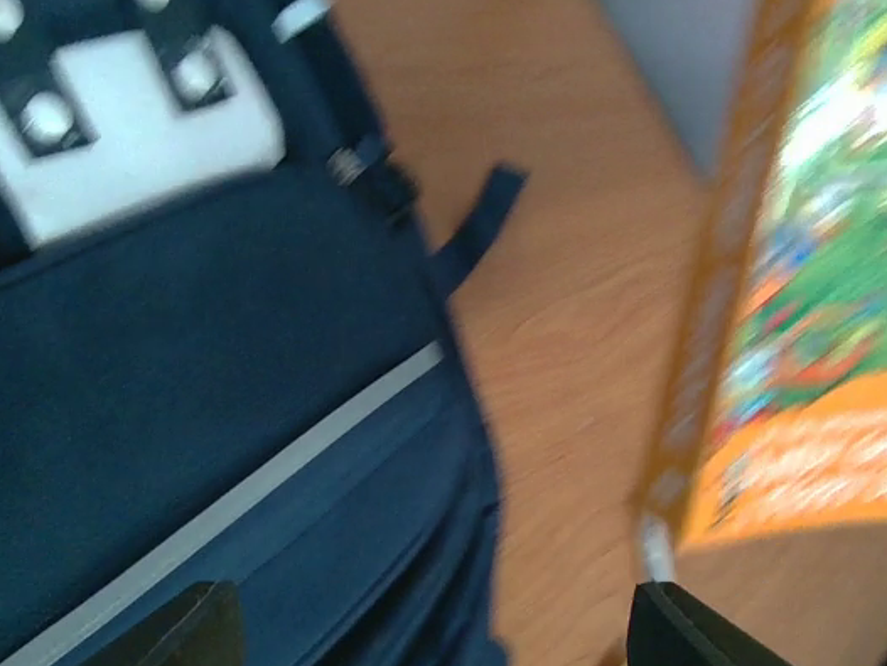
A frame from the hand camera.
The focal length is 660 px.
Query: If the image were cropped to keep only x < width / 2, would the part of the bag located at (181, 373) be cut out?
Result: No
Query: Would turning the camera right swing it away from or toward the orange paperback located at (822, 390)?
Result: Toward
